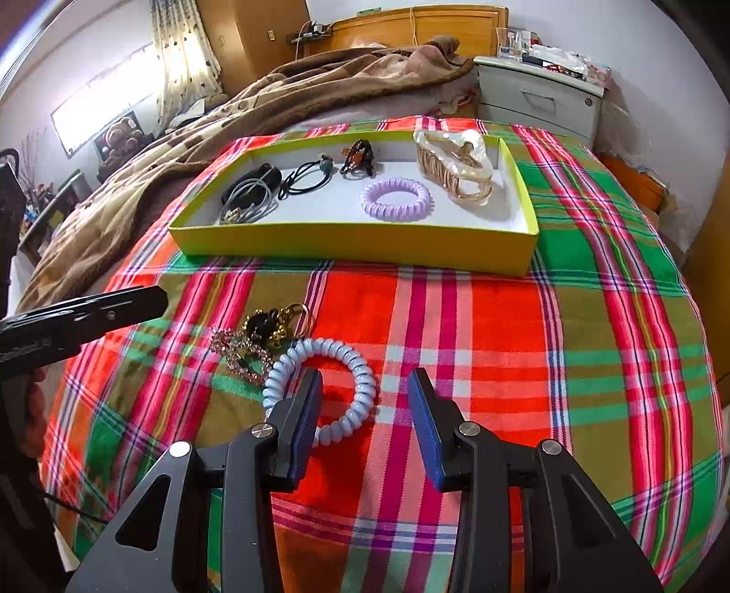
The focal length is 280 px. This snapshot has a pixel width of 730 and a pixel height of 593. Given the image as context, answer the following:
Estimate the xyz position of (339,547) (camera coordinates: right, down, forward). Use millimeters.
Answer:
(-10, 96, 81)

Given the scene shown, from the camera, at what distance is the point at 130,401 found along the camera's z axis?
0.445ft

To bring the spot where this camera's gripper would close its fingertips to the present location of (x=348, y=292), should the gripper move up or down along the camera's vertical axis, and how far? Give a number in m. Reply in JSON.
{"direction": "up", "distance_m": 0.044}

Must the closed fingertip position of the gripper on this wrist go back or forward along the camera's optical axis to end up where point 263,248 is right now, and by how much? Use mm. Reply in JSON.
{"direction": "forward", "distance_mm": 53}

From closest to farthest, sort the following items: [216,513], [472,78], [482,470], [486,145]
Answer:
[482,470] < [216,513] < [486,145] < [472,78]

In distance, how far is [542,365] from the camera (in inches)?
4.58

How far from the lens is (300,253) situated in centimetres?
17.8

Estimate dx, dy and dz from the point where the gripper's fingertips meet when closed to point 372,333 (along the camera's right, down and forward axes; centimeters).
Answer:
(0.3, -2.3, 1.3)

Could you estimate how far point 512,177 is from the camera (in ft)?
0.570

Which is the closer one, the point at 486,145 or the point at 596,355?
the point at 596,355

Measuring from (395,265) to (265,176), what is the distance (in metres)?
0.165

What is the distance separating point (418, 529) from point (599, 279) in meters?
0.178

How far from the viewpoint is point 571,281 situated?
139mm

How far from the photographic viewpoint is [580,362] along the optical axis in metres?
0.111

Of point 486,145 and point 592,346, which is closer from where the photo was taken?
point 592,346

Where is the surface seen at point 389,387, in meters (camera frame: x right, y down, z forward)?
(0.012, 0.037, 0.125)

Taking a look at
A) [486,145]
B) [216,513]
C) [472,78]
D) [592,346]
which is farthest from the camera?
[472,78]

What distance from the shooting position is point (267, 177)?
0.780ft

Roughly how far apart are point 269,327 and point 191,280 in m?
0.101

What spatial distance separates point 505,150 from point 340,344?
205 millimetres

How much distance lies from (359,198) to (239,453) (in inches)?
7.81

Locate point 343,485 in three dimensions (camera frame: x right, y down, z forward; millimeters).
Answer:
(-8, 74, 99)

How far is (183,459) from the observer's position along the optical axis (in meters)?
0.058

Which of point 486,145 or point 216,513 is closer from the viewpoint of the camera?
point 216,513

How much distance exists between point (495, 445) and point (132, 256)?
37.0 cm

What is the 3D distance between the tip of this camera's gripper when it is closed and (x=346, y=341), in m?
0.024

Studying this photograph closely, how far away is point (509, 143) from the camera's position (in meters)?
0.256
